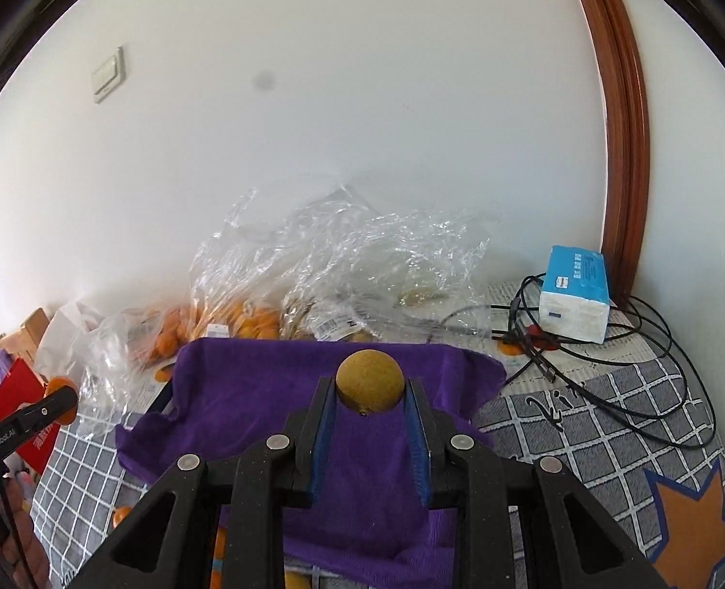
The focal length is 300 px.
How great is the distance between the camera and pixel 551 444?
19.0 cm

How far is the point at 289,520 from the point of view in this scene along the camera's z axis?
0.18m

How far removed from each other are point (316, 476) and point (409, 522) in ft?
0.54

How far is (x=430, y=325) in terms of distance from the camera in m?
0.34

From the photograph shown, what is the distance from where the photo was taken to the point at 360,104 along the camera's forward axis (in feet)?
1.07

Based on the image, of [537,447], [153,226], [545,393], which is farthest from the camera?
[153,226]

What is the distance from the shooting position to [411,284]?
369 mm

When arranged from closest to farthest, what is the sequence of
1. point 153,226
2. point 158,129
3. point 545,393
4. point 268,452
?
point 268,452, point 545,393, point 158,129, point 153,226

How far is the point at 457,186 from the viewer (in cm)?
37.2

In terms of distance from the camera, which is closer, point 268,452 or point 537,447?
point 268,452

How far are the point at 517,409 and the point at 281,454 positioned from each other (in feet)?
0.78

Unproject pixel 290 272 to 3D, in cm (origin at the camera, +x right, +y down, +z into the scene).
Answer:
(-9.8, -3.1, 40.1)

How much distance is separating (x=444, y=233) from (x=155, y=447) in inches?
15.76

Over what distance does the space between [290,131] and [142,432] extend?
0.42m

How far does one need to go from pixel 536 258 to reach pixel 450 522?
0.40m

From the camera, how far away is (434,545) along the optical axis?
12.7 centimetres

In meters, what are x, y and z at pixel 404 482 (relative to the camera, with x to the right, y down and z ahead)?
(0.032, 0.147, 0.197)

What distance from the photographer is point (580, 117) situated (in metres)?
0.29

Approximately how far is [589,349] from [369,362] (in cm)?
30.1

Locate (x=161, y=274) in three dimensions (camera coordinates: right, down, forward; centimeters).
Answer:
(-37.7, -4.3, 46.6)

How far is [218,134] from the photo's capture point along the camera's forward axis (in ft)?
1.14

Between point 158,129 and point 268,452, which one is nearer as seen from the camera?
point 268,452
